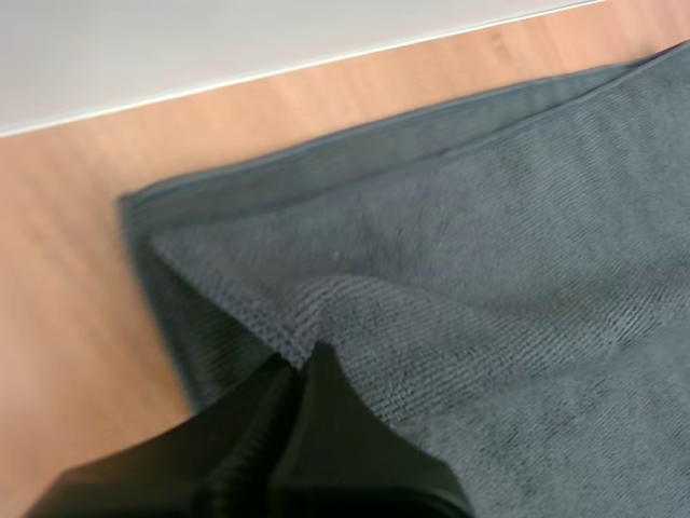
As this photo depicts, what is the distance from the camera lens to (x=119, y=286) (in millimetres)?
124

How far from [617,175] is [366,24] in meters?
0.19

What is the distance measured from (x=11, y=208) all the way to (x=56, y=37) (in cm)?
5.0

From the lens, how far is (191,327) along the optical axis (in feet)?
0.43

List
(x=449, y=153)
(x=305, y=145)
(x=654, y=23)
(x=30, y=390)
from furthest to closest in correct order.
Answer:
(x=654, y=23) > (x=449, y=153) > (x=305, y=145) > (x=30, y=390)

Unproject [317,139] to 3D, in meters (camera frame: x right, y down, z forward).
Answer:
(-0.013, -0.045, 0.162)

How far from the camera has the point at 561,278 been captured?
0.22m

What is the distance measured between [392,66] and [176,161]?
0.339ft

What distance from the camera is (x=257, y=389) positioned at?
0.09 m

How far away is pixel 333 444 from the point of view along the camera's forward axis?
6.3cm

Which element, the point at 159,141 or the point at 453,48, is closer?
the point at 159,141

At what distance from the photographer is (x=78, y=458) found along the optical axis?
4.39 inches

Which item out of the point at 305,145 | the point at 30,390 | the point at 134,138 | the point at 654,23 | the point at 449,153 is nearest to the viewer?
the point at 30,390

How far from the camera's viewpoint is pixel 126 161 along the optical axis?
13.0 centimetres

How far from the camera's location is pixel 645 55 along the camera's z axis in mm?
287

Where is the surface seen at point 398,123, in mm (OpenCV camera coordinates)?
(20, -58, 182)

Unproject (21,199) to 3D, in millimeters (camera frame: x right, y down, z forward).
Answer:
(-92, -16, 116)

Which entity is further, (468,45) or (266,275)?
(468,45)

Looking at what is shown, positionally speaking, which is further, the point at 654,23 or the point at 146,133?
the point at 654,23

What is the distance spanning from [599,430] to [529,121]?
163mm

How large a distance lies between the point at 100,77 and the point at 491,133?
171mm

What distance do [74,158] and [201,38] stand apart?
0.183ft

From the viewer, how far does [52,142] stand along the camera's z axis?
0.12 meters
